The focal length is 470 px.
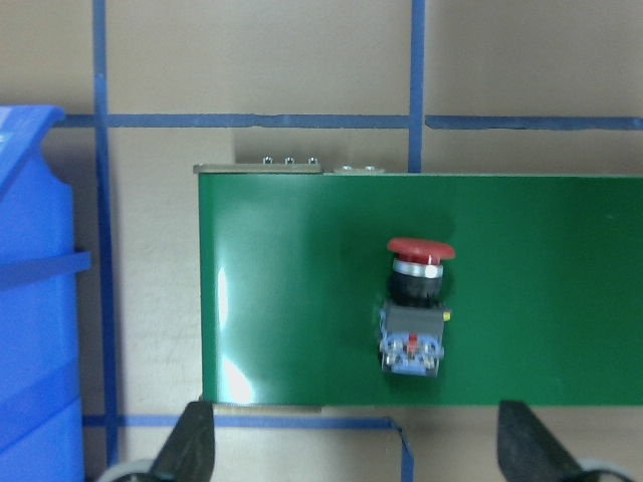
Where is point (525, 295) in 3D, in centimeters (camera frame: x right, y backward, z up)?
(12.8, -29.5, -3.3)

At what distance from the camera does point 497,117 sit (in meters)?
0.353

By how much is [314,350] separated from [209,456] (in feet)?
0.524

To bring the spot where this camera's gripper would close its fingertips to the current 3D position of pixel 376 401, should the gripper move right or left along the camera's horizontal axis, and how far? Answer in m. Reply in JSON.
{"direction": "right", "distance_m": 0.021}

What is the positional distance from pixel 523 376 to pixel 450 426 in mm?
100

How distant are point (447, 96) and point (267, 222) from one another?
17.2 centimetres

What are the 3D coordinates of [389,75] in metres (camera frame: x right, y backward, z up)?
(0.049, -0.351, 0.126)

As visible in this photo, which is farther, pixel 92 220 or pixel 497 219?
pixel 92 220

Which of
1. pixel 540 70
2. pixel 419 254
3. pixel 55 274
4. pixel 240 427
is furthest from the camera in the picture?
pixel 240 427

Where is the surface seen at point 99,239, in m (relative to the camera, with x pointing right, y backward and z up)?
(-0.175, -0.363, 0.003)

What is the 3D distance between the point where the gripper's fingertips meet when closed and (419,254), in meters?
0.142

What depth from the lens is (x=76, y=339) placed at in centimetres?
36.3

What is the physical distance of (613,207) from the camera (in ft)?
0.953

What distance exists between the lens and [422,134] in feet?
1.164

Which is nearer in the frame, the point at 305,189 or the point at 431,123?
the point at 305,189

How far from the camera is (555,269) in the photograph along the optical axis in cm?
29.4

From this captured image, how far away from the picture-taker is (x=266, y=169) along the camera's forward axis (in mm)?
288

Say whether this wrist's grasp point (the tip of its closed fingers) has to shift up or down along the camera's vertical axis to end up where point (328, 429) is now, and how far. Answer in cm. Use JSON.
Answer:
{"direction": "down", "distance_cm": 9.2}

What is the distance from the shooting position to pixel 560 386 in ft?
0.980

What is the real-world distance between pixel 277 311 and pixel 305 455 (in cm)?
15.1

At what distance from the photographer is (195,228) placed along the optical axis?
0.362 m

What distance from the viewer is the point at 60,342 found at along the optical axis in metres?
0.341

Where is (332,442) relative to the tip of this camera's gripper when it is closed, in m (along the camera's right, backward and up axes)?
(-0.006, -0.215, -0.103)

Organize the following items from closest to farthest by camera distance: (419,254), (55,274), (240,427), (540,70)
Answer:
1. (419,254)
2. (55,274)
3. (540,70)
4. (240,427)

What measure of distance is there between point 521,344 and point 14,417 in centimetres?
32.3

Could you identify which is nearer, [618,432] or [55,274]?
[55,274]

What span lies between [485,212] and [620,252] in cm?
8.9
